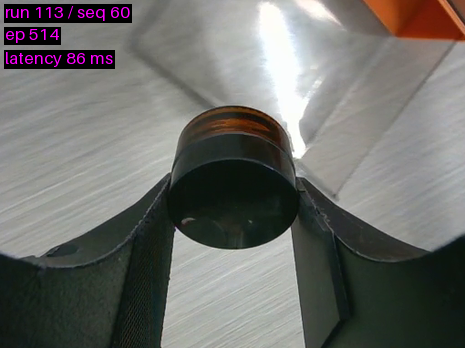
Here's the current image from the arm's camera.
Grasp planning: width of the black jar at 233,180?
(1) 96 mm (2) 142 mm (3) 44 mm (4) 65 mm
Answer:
3
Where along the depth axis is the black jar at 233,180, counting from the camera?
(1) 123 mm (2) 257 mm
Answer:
1
